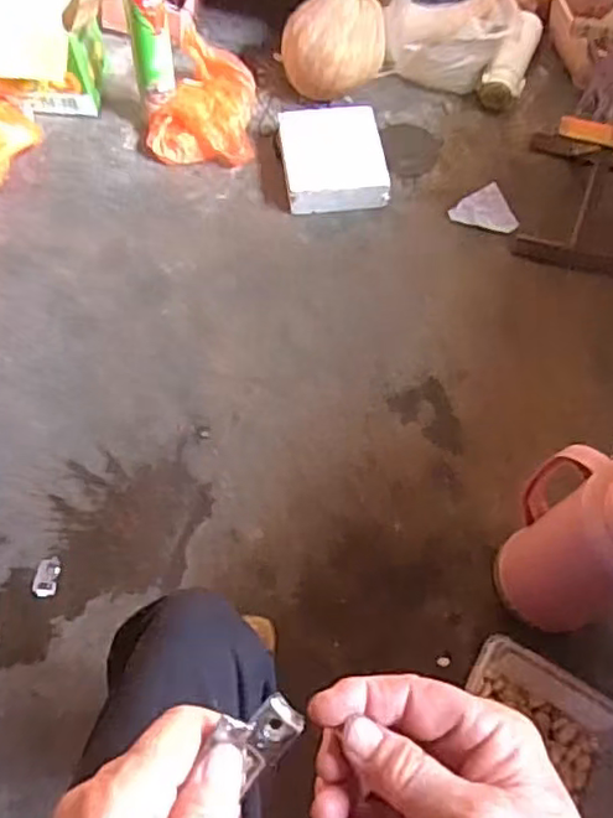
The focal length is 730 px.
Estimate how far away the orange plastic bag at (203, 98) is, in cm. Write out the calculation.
Edges: (185, 11), (185, 165)
Actual size ≈ 27.3 cm
Size in the image = 165 − 11 = 154 px
Distance from the camera = focal length × actual size / size in the image = 730 × 27.3 / 154 = 129.4 cm
